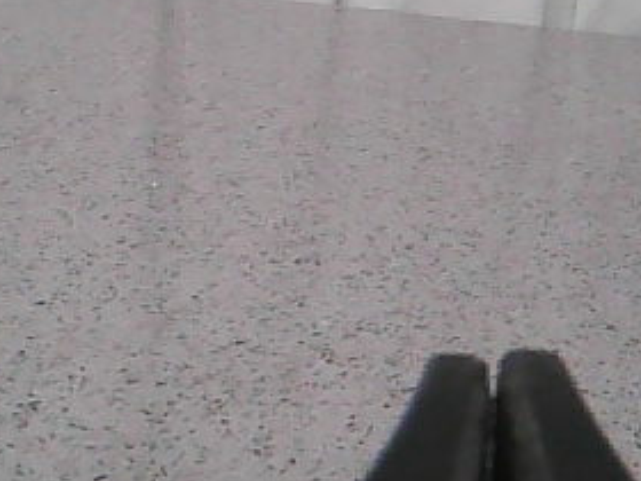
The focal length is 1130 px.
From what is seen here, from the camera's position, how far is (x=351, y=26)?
69.9 cm

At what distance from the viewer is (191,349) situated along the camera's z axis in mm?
362

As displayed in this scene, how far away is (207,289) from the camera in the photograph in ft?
1.297

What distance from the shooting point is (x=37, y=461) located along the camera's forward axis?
312 mm

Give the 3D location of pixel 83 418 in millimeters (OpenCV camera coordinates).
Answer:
(-65, 48, 329)

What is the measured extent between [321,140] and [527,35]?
241 mm

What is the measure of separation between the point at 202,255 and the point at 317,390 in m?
0.094

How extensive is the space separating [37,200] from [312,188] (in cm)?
10.8

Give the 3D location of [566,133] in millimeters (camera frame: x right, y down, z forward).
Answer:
(123, -53, 554)

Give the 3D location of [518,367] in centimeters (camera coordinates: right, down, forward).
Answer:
(2.0, 1.3, 11.2)

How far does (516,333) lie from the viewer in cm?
37.9

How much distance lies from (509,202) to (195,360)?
17.4cm

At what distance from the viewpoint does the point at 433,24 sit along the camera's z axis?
71.9 cm

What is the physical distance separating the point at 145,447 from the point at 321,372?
2.39 inches

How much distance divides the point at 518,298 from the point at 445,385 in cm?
30.0

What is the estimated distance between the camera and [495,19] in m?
0.739

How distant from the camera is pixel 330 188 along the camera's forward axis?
47.8 centimetres

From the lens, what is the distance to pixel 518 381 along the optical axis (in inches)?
4.23
